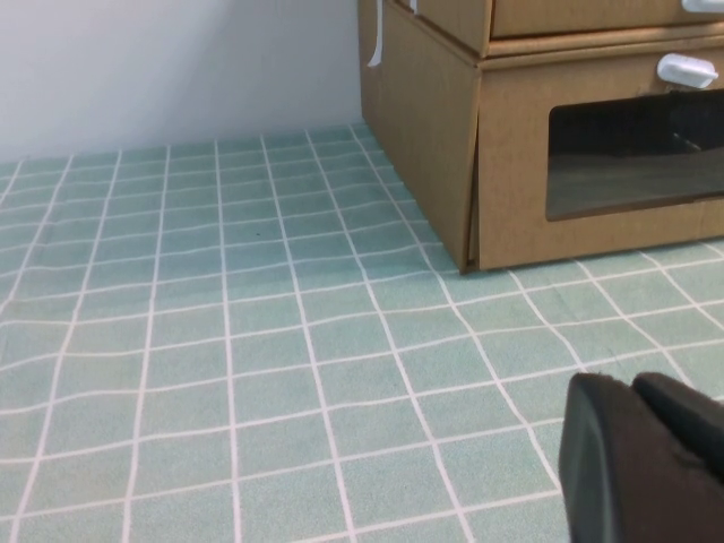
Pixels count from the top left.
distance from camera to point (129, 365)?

approx. 14.2 in

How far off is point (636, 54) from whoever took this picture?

approx. 14.1 in

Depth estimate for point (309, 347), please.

approx. 14.4 in

